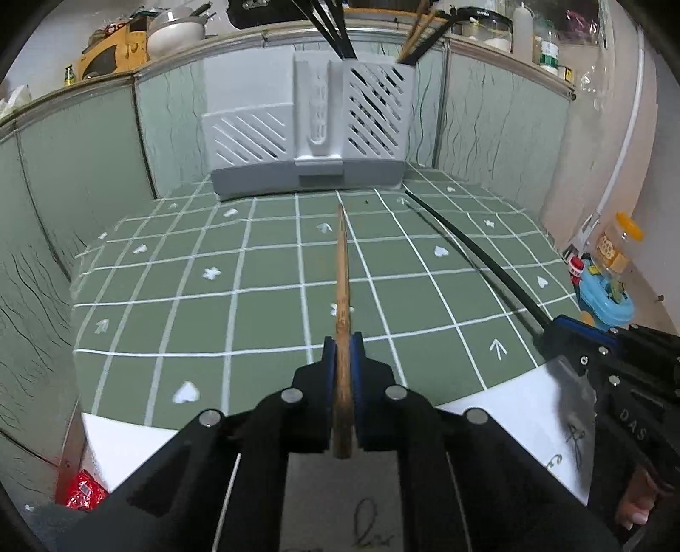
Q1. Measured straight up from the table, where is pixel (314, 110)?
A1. 9.8 cm.

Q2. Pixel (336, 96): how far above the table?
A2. 11.4 cm.

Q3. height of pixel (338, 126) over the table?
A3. 7.8 cm.

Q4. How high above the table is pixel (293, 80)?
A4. 13.4 cm.

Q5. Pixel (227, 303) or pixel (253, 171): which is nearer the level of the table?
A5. Pixel (227, 303).

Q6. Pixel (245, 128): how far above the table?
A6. 8.3 cm.

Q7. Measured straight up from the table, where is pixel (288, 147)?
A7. 5.6 cm.

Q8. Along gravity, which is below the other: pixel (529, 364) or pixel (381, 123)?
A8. Pixel (529, 364).

